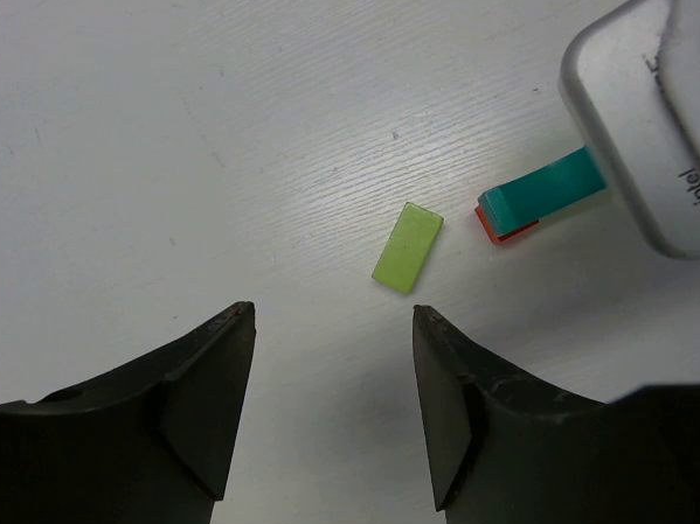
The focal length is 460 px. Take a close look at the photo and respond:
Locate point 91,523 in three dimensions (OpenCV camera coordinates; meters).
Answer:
(-0.037, 0.037, 0.065)

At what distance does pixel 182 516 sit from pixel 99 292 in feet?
0.904

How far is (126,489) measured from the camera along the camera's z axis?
0.226 feet

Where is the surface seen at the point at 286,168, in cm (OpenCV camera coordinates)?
(-4.2, -6.2, 30.3)

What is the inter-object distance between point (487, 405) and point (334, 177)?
24.5 centimetres

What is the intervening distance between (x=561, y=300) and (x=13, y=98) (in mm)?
407

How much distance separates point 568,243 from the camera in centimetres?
27.9

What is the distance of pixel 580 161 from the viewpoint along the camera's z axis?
24.0 cm

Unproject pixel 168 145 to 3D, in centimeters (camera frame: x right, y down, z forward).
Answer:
(-12.5, -8.1, 31.5)

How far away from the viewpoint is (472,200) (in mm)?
287

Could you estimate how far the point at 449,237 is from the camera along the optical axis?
0.289m

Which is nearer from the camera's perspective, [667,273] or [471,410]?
[471,410]

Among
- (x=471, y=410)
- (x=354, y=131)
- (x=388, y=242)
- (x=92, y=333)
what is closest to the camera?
(x=471, y=410)

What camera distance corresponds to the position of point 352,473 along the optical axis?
298 millimetres

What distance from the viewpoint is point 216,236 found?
1.018 feet

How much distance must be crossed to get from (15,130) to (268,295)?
0.227 m

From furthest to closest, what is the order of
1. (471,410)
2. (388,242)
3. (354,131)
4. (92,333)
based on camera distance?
(92,333) → (354,131) → (388,242) → (471,410)

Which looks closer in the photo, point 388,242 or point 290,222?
point 388,242

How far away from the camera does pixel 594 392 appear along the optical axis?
27.7 cm

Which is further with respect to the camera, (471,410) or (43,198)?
(43,198)

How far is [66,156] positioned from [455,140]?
10.76 inches

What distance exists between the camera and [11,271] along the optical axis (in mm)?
333

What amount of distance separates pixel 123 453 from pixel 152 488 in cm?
1.4
